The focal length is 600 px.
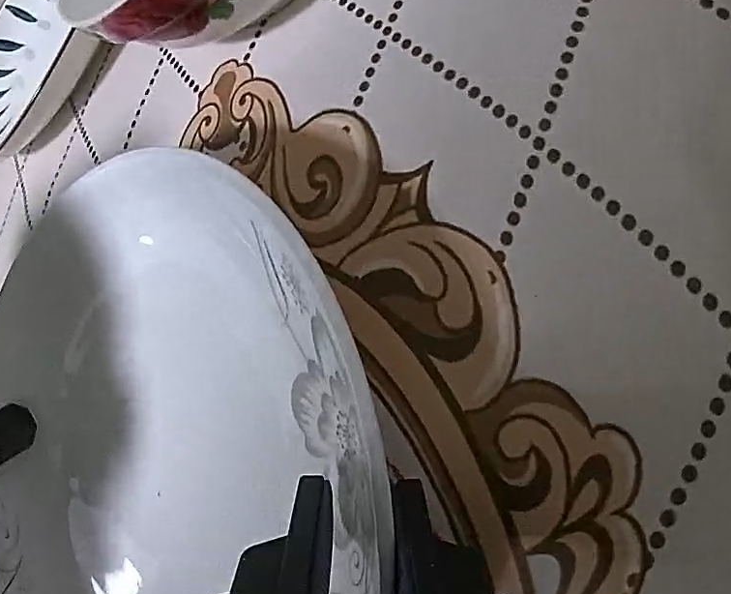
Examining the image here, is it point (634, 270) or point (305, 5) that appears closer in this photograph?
point (634, 270)

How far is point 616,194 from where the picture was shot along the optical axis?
118mm

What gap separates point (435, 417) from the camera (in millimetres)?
132

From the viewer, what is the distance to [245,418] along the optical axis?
0.470ft

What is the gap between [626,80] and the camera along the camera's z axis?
4.73 inches

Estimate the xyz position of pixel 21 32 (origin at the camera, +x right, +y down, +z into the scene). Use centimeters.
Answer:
(-22.4, -17.9, 32.1)

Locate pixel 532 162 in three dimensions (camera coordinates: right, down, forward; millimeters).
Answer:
(38, -31, 130)

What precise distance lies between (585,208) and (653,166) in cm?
1.8

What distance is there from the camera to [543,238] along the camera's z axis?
0.12 m

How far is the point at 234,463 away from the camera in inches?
5.67

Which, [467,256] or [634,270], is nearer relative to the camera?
[634,270]

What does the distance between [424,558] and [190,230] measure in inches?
4.16

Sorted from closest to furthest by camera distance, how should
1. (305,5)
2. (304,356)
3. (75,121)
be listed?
1. (304,356)
2. (305,5)
3. (75,121)

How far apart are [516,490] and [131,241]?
0.411 ft

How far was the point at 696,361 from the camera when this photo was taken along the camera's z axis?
10.4 cm

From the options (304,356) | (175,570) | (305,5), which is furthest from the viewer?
(305,5)

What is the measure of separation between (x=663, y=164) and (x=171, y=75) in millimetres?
181

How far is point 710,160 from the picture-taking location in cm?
10.8

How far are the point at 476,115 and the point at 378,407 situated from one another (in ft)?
0.24

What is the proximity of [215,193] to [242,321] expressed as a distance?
3.3 cm

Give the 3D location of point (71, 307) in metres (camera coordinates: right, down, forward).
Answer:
(-0.097, 0.002, 0.182)

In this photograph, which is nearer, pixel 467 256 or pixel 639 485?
pixel 639 485

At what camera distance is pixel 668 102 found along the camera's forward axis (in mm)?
114
